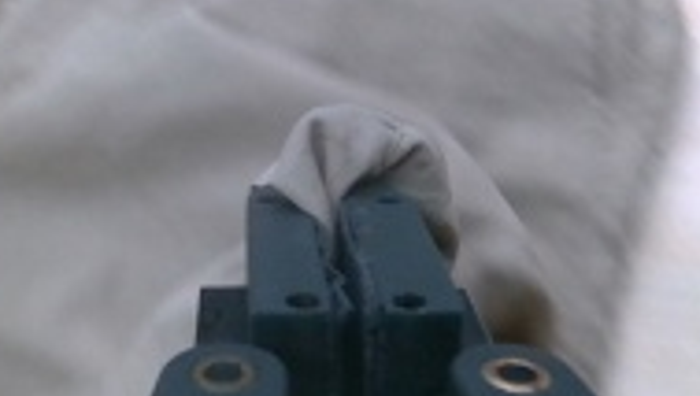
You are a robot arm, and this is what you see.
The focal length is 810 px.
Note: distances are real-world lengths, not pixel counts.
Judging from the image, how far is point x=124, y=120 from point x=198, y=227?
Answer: 4.3 cm
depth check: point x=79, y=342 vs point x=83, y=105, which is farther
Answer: Point x=83, y=105
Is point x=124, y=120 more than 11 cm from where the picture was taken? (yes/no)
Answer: Yes
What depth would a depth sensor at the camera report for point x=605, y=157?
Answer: 21.8 cm
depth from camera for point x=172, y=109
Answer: 22.5 cm
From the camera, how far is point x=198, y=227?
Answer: 20.7 cm
